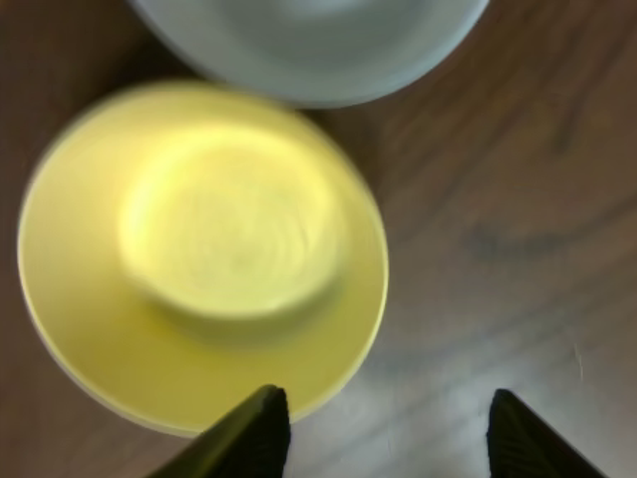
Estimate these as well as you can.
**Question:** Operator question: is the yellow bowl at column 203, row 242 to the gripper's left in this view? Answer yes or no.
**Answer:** Yes

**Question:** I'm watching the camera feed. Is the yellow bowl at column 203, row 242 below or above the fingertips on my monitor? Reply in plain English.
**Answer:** The yellow bowl at column 203, row 242 appears above the fingertips in the picture.

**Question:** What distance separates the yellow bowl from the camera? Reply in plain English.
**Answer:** It's roughly 193mm from the lens.

